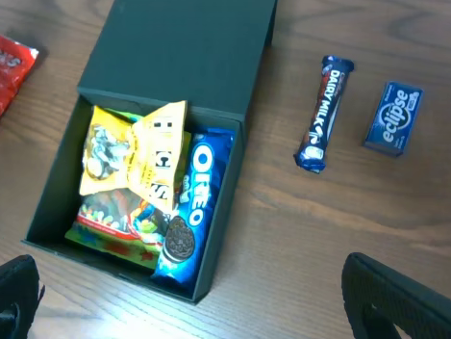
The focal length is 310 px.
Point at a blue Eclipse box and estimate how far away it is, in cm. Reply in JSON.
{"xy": [390, 130], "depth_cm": 33.4}
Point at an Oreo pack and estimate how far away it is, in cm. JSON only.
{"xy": [176, 271], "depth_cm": 31.1}
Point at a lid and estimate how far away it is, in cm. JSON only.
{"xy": [179, 49], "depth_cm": 35.2}
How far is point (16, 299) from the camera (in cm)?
8.6
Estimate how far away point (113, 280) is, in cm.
38.1
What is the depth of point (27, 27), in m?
0.526
